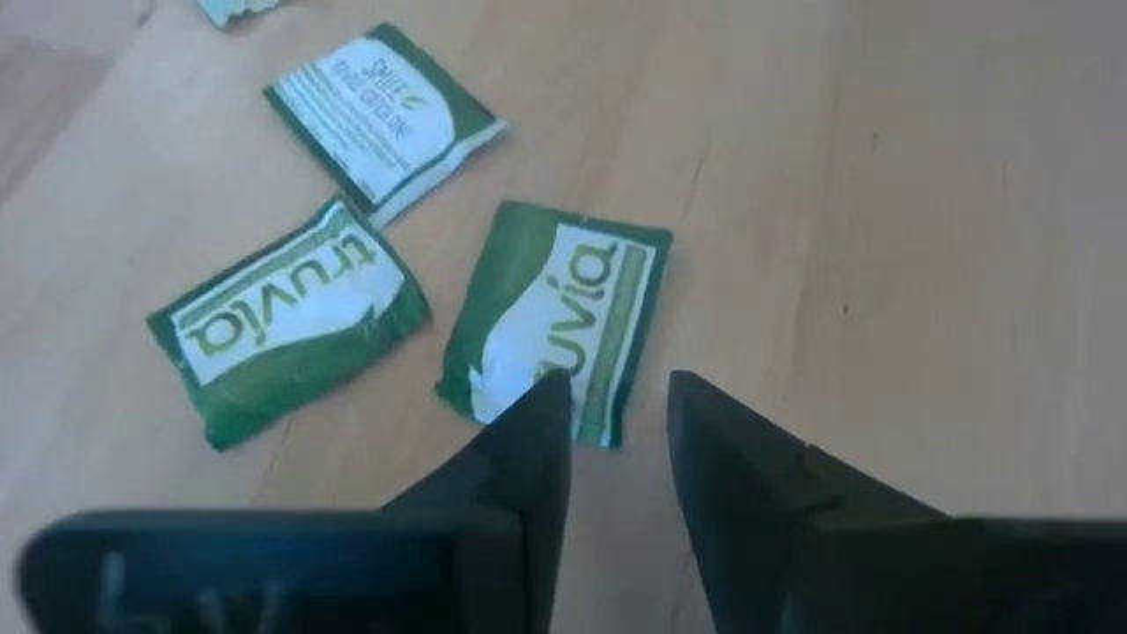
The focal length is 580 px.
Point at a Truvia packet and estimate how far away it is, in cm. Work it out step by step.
Location: (560, 296)
Opposite edges: (465, 299), (641, 343)
Apparent size = sqrt((641 - 465)^2 + (343 - 299)^2) = 181 px
Actual size: about 3.8 cm
Distance = focal length * actual size / apparent size = 580 * 3.8 / 181 = 12.2 cm
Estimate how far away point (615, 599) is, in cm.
10.0
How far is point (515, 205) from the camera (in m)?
0.132
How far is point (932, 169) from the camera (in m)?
0.131
